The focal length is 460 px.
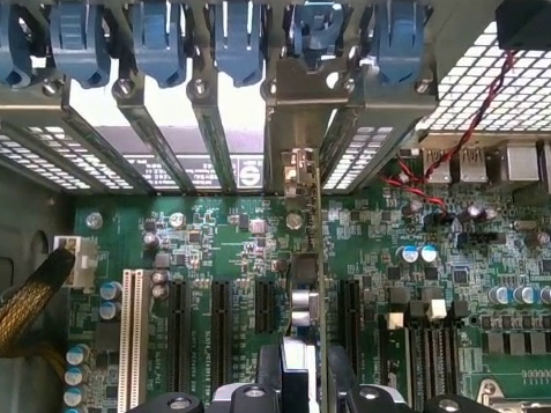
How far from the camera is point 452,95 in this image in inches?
6.56

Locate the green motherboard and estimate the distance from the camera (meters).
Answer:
(476, 251), 0.230 meters

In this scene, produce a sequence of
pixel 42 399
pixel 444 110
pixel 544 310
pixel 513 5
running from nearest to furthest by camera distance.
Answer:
pixel 513 5, pixel 444 110, pixel 42 399, pixel 544 310

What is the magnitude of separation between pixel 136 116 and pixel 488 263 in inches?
7.23

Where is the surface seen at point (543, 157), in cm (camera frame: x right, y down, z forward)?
(12.3, -2.2, 21.0)

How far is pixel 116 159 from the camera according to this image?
0.17 meters

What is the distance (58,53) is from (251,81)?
49 mm

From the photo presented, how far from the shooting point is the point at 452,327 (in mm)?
219

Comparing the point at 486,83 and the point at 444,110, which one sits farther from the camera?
the point at 444,110

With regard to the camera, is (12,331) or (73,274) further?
(73,274)

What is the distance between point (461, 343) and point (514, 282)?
0.04m

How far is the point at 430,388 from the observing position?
214 millimetres

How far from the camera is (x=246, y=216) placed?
229 millimetres

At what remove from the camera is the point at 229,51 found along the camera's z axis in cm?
11.5

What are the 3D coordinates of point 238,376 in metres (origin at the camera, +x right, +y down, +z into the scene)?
(-0.018, 0.081, 0.213)

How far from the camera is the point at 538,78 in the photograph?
15.4 cm

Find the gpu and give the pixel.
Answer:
[305,309]

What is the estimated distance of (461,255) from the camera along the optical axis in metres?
0.23
